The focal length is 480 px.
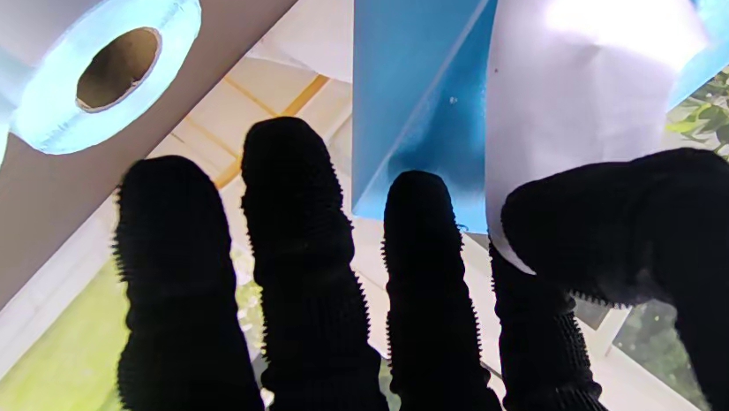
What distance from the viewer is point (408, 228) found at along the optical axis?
11.6 cm

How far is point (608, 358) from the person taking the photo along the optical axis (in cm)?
42.0

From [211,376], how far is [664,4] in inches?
4.17

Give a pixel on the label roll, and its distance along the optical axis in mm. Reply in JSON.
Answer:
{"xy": [28, 50], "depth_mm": 166}

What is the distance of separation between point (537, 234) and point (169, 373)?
65 millimetres

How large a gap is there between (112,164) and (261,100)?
0.439 feet

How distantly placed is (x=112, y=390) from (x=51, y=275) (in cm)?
10.9

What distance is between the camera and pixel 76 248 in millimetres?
440

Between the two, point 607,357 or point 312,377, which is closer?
point 312,377

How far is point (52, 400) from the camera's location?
428 mm

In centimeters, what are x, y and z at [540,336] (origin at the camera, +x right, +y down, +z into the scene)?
(3.8, 2.8, 10.0)

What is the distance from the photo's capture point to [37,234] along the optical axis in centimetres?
39.6

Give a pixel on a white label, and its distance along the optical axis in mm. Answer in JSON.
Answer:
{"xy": [583, 68], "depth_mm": 88}

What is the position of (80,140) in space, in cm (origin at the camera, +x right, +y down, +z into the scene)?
(-11.5, -2.6, 21.5)

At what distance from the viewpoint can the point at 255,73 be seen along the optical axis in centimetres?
46.9

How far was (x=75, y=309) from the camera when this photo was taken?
0.43 meters

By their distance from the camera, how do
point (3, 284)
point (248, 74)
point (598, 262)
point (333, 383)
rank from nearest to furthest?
point (598, 262) → point (333, 383) → point (3, 284) → point (248, 74)

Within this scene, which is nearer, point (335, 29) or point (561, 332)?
point (561, 332)

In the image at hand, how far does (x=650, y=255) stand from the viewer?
5.7 cm
